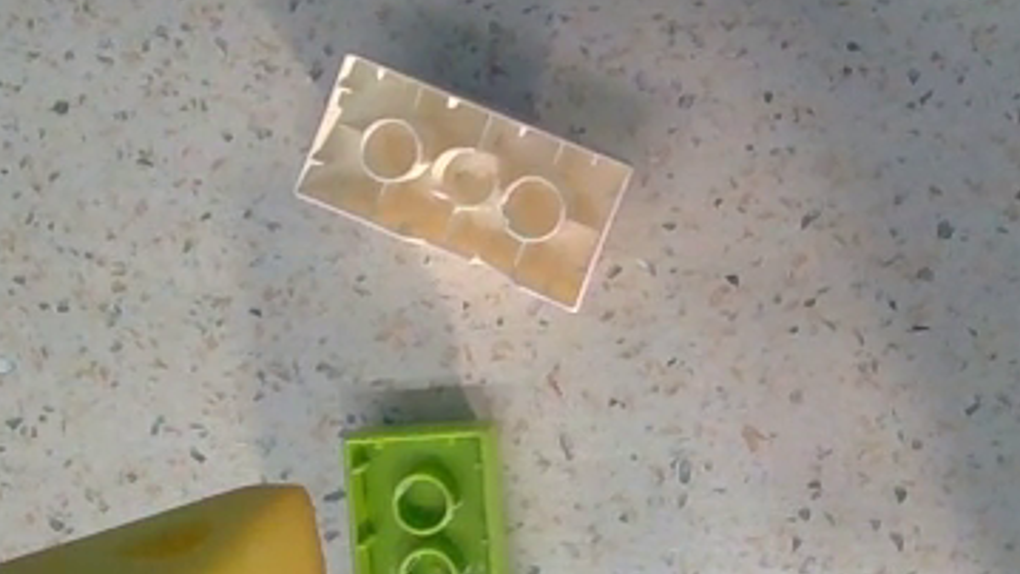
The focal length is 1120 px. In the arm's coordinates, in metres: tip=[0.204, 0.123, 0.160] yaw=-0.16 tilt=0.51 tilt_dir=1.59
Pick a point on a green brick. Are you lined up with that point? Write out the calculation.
Green brick: pixel (433, 572)
Where the gripper would land: (740, 320)
Offset right in the image ≈ -0.066 m
Offset up in the image ≈ -0.053 m
Image right, in the arm's axes = (cos(yaw), sin(yaw)) = (cos(-0.16), sin(-0.16)) = (0.987, -0.159)
Image up, in the arm's axes = (-sin(yaw), cos(yaw)) = (0.159, 0.987)
Move = offset right × image right + offset up × image up = -0.066 × (0.987, -0.159) + (-0.053) × (0.159, 0.987) = (-0.074, -0.042) m
Goal = tip + move = (0.204, 0.123) + (-0.074, -0.042) = (0.130, 0.081) m
Distance to move = √((-0.074)² + (-0.042)²) = 0.085 m
Lined up (within 0.02 m)? 0.085 ≥ 0.02, so no
